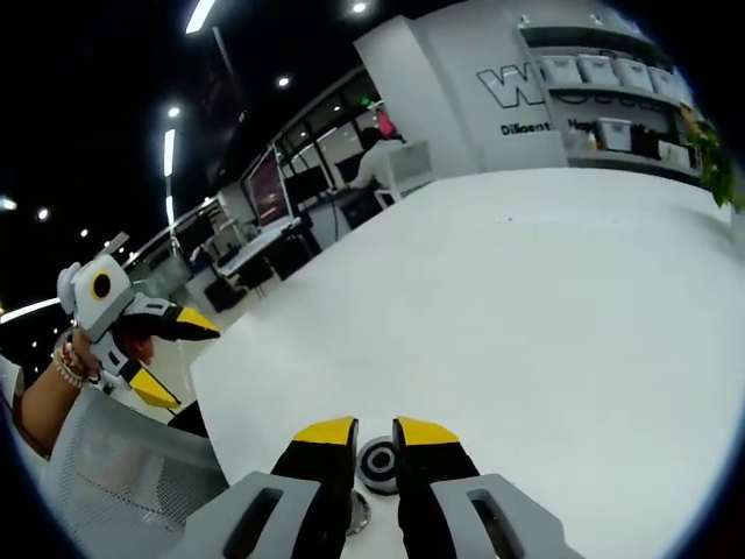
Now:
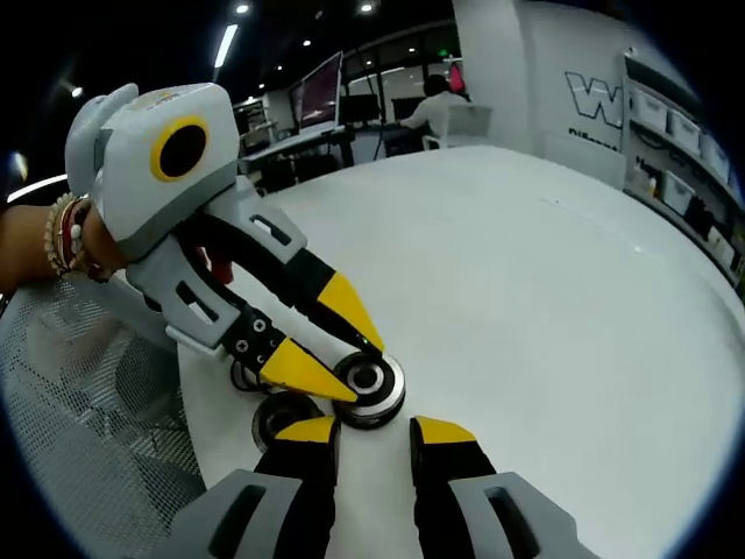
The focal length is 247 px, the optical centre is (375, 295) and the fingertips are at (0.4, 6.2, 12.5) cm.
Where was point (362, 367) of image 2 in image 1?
[378, 451]
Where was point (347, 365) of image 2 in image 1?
[365, 453]
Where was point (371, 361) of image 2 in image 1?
[382, 445]
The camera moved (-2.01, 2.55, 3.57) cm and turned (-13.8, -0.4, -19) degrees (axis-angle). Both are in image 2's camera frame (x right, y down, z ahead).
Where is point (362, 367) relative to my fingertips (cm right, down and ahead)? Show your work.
Match in image 1: (378, 451)
Lens distortion: too large to triangulate
Estimated depth ≈ 13.2 cm
Right of the camera ≈ -0.7 cm
Down from the camera ≈ 4.0 cm
Offset = (right, down, depth) - fingertips = (-0.7, 4.0, 13.2) - (0.4, 6.2, 12.5) = (-1.1, -2.2, 0.7) cm
Would closing now pinch that exact spot? no
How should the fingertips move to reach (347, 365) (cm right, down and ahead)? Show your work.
Match in image 1: (365, 453)
Lens distortion: too large to triangulate
Estimated depth ≈ 13.5 cm
Right of the camera = (x - centre x) × depth / focal length = (347 - 375) × 13.5 / 247 = -1.5 cm
Down from the camera = (y - centre y) × depth / focal length = (365 - 295) × 13.5 / 247 = 3.8 cm
Offset = (right, down, depth) - fingertips = (-1.5, 3.8, 13.5) - (0.4, 6.2, 12.5) = (-1.9, -2.4, 1.0) cm
Would closing now pinch that exact spot? no
